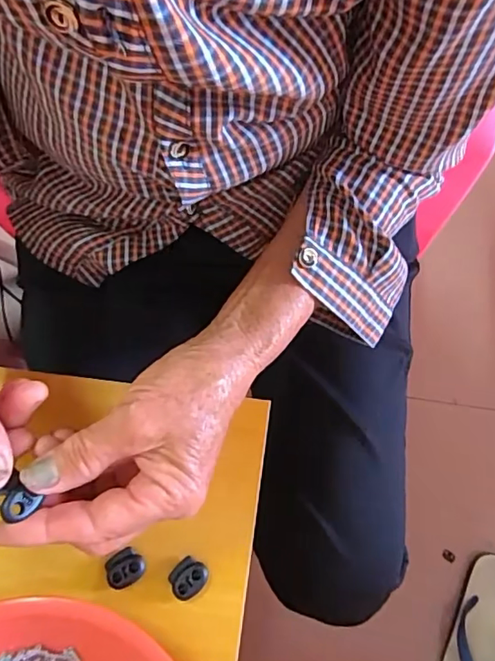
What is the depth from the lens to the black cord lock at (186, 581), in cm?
29.7
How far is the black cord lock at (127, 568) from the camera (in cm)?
29.7
